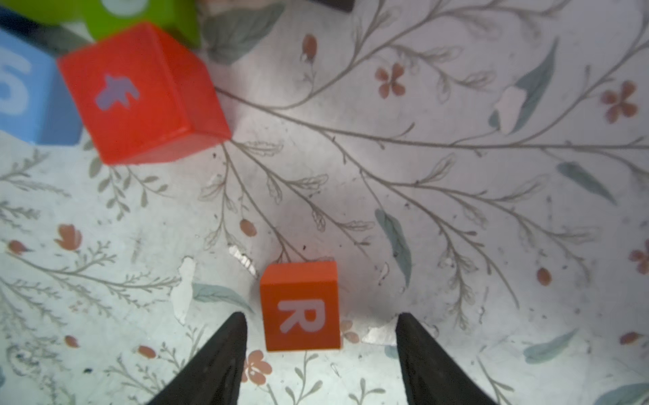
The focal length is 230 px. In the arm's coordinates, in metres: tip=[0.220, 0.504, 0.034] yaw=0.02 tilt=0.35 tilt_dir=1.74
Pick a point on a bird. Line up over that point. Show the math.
Bird: at (116, 92)
Where the gripper would land: (322, 328)
Error right in the picture ≈ -0.057 m
Error up in the picture ≈ 0.081 m
Picture right, in the arm's axes = (cos(yaw), sin(yaw)) = (cos(0.02), sin(0.02)) = (1.000, 0.020)
Picture up, in the arm's axes = (-sin(yaw), cos(yaw)) = (-0.020, 1.000)
Move = error right × picture right + error up × picture up = -0.057 × (1.000, 0.020) + 0.081 × (-0.020, 1.000) = (-0.059, 0.080) m
Goal = tip + move = (0.220, 0.504) + (-0.059, 0.080) = (0.161, 0.584) m
Distance to move = √((-0.059)² + 0.080²) = 0.099 m
Lined up already (within 0.02 m)? 0.099 ≥ 0.02, so no
